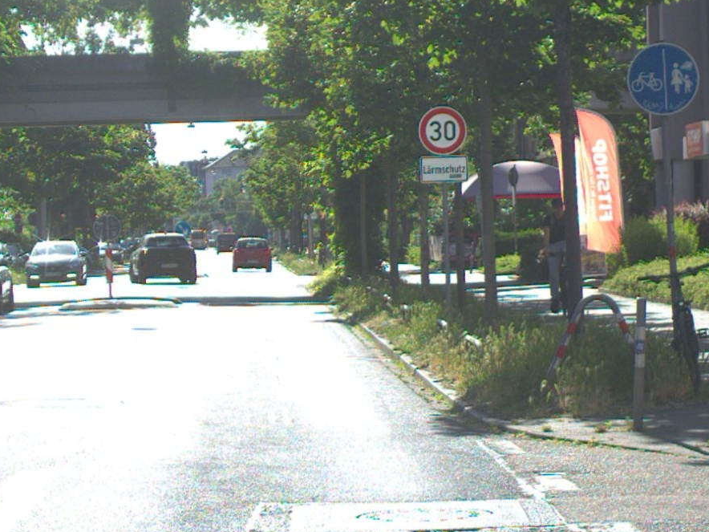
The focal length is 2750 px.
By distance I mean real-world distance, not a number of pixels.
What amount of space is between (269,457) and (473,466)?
1.50 metres

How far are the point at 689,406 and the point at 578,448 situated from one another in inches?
123

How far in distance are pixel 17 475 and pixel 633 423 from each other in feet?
18.5

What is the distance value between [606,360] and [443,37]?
46.1 ft

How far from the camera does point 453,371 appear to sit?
94.9 feet

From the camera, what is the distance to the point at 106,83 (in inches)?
2831

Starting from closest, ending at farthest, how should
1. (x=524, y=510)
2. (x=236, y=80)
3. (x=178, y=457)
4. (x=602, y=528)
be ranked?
(x=602, y=528)
(x=524, y=510)
(x=178, y=457)
(x=236, y=80)

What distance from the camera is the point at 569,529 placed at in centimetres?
1325

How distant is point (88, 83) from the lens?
7187 centimetres

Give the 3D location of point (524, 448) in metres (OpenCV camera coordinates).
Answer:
(1.17, 1.25, 18.96)

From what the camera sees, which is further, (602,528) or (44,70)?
(44,70)

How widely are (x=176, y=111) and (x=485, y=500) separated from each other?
5789cm

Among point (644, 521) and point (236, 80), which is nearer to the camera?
point (644, 521)

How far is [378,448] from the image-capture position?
19078 millimetres

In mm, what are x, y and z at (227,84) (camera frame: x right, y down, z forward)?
(-3308, -4679, 71286)

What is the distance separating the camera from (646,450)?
19137mm

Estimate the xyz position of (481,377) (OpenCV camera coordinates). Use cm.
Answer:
(125, 109, 2703)

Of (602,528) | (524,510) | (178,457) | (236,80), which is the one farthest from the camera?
(236,80)

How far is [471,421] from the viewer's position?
21984 mm

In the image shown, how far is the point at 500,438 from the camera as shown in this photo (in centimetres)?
2000

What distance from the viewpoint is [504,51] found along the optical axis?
30173 millimetres

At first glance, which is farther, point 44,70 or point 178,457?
point 44,70

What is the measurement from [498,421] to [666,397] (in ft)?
6.90
